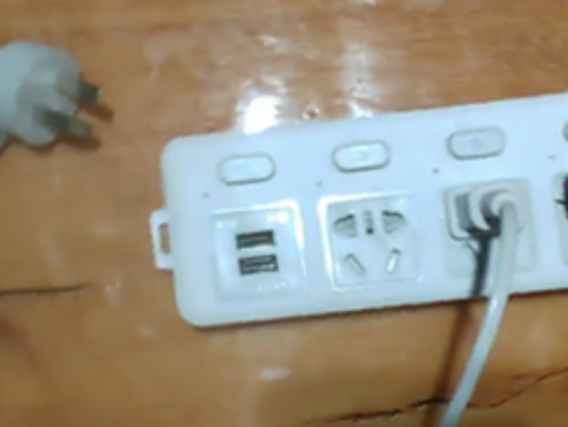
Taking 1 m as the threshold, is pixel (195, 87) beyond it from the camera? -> No.
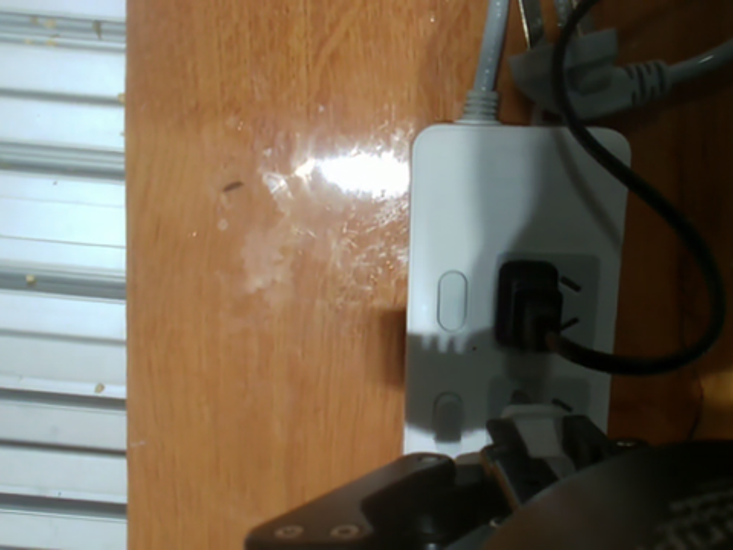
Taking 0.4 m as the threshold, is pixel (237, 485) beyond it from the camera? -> No.
